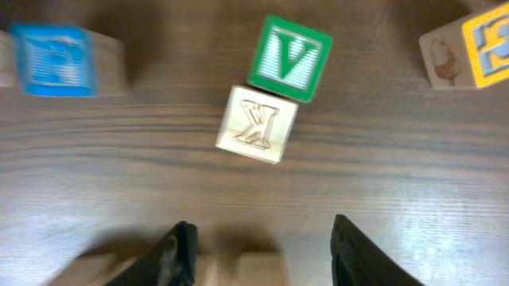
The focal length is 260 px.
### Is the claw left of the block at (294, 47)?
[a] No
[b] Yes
b

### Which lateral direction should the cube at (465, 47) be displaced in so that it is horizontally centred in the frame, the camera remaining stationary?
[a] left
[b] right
a

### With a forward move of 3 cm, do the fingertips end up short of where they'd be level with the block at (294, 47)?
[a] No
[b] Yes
b

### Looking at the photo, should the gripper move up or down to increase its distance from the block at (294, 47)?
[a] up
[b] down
b

